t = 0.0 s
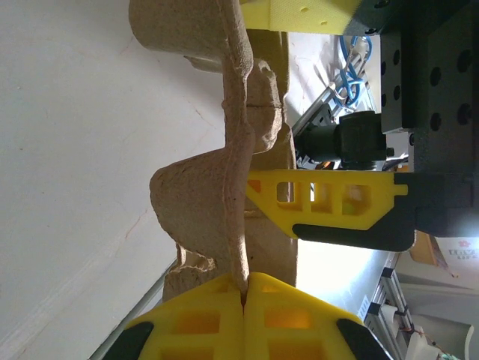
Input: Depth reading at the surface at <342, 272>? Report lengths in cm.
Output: 63.8 centimeters
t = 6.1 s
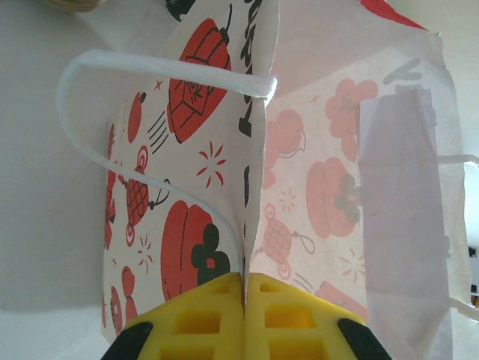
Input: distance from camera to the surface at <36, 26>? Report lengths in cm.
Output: 27.6 centimeters
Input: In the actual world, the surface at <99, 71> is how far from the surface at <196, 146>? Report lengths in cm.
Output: 22.6 centimeters
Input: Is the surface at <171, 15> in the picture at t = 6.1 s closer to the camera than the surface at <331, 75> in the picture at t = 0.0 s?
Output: yes
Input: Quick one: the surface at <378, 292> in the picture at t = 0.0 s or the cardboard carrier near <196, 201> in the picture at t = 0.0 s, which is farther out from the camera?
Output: the surface at <378, 292> in the picture at t = 0.0 s
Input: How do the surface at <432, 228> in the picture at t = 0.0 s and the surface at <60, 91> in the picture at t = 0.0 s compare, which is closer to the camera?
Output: the surface at <432, 228> in the picture at t = 0.0 s
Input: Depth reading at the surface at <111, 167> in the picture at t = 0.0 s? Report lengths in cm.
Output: 29.9 centimeters
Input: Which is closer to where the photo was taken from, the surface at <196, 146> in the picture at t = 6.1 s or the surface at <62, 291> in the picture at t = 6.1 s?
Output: the surface at <196, 146> in the picture at t = 6.1 s
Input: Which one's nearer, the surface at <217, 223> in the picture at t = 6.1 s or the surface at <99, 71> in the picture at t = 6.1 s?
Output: the surface at <217, 223> in the picture at t = 6.1 s
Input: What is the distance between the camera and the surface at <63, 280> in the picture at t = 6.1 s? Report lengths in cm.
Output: 27.8 centimeters
